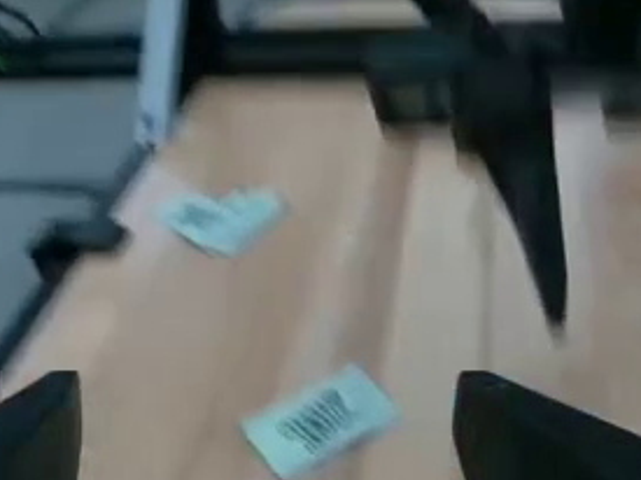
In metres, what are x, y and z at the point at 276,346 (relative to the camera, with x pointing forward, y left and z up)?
(0.366, 0.023, -0.051)

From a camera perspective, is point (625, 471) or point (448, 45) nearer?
point (625, 471)

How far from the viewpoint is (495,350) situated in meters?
0.36

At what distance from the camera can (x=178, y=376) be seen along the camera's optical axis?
13.84 inches

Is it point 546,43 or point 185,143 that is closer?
point 546,43

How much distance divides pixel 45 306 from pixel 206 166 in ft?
0.52

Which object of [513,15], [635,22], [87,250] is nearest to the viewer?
[635,22]

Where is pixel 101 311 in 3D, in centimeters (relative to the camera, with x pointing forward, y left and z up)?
(39.2, 11.8, -3.8)

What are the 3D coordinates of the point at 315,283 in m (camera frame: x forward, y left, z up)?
(0.402, 0.004, -0.023)

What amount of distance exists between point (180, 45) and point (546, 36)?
0.37 metres

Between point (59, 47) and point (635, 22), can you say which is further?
point (59, 47)

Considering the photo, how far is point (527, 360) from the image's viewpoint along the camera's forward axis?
35.4 cm

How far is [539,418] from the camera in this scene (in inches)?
3.63

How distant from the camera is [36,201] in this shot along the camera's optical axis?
1.96 m

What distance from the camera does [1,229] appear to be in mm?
1854

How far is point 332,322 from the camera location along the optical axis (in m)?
0.38

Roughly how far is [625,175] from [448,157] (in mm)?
99

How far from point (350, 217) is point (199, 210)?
0.09m

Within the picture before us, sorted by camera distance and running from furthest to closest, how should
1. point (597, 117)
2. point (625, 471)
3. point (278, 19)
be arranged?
point (278, 19) → point (597, 117) → point (625, 471)

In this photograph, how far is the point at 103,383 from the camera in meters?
0.35

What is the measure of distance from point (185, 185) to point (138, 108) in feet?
0.33

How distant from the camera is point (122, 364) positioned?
0.36 m

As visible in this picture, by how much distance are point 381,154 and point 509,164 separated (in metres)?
0.25
